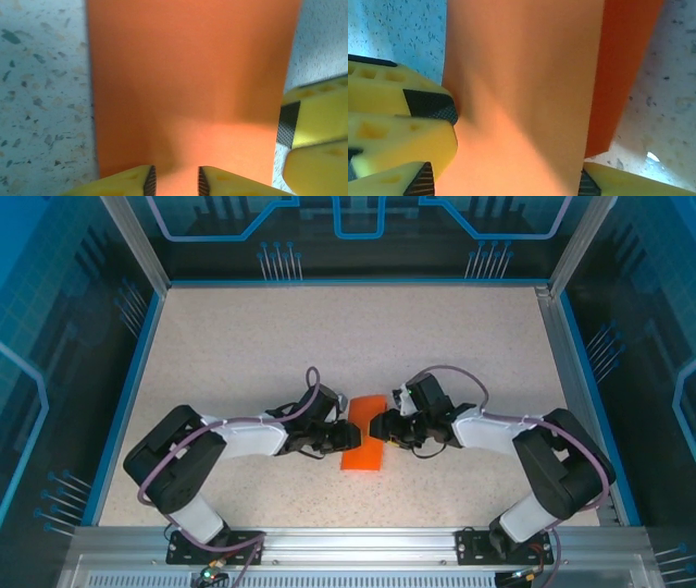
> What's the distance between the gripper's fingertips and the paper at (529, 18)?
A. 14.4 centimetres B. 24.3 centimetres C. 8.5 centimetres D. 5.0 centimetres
D.
